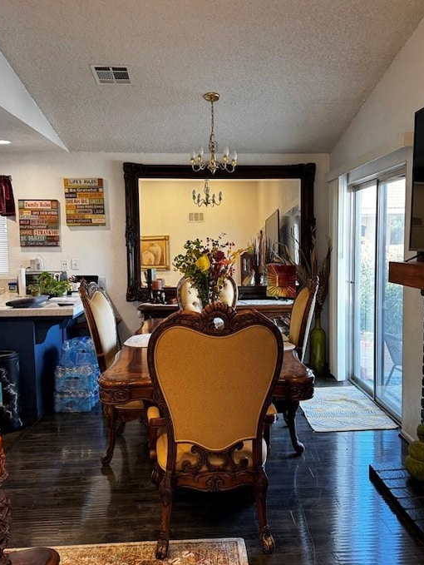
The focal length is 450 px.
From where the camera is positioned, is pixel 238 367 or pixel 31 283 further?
pixel 31 283

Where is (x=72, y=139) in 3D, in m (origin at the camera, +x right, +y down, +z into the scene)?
(-1.36, -1.40, 4.44)

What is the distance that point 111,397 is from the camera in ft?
7.01

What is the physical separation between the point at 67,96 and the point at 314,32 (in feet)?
6.60

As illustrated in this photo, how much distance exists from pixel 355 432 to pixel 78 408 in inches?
88.6

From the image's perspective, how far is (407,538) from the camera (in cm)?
204

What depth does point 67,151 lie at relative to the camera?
470 cm

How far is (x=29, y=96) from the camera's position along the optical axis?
367 centimetres

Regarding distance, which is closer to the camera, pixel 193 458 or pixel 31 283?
pixel 193 458

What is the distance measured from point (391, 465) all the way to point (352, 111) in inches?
115

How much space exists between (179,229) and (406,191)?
2463 mm

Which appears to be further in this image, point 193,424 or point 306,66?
point 306,66

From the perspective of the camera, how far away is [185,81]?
11.4 ft

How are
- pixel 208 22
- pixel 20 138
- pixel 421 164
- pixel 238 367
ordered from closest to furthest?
pixel 238 367 → pixel 421 164 → pixel 208 22 → pixel 20 138

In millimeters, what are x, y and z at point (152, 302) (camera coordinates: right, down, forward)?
(-624, 211, 4741)

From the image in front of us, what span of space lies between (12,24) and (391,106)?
2636 mm

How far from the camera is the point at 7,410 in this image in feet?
11.2

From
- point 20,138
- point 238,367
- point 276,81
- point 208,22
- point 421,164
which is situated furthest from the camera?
point 20,138

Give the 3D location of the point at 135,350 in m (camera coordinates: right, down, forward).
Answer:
(-0.46, 0.41, 2.71)

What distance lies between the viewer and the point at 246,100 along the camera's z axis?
12.3 feet

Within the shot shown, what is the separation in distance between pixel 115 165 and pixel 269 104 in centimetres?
181

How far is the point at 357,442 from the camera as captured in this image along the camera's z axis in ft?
10.0

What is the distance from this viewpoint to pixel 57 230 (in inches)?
188
